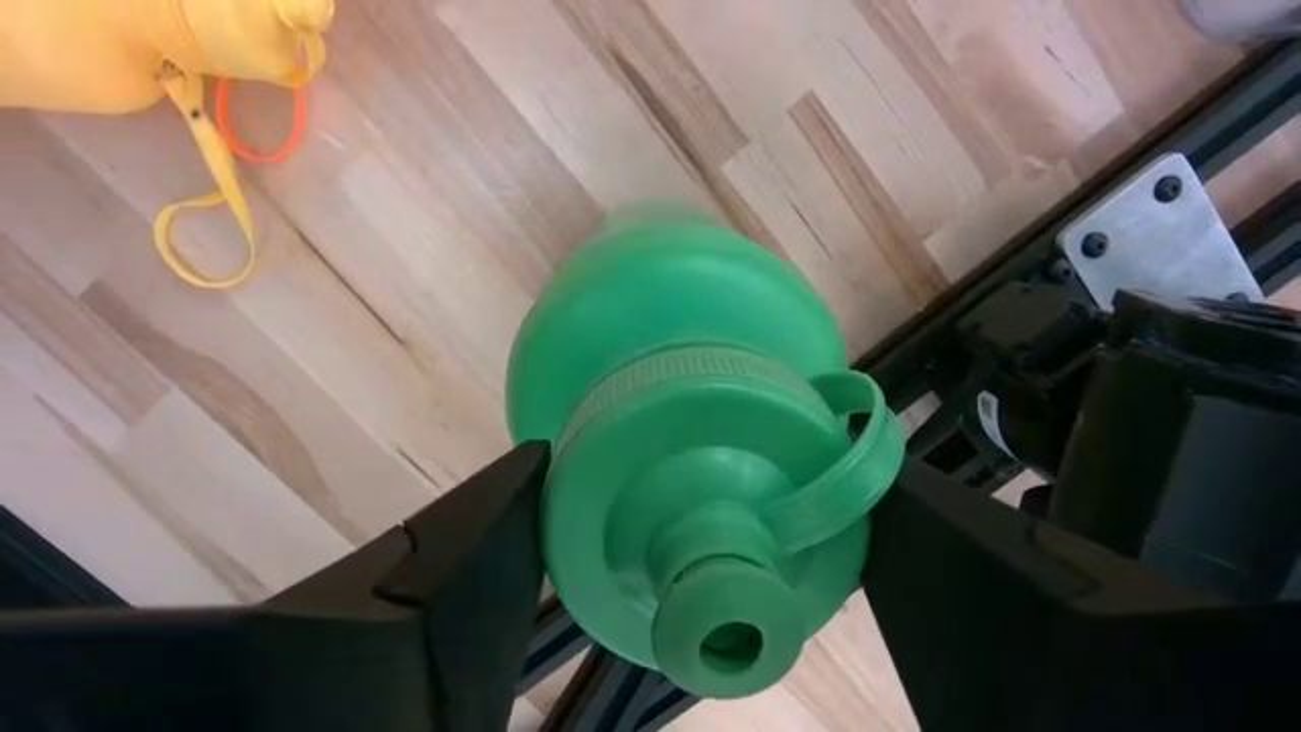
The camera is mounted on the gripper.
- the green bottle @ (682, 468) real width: 7.5 centimeters.
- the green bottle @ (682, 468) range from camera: 9.0 centimeters.
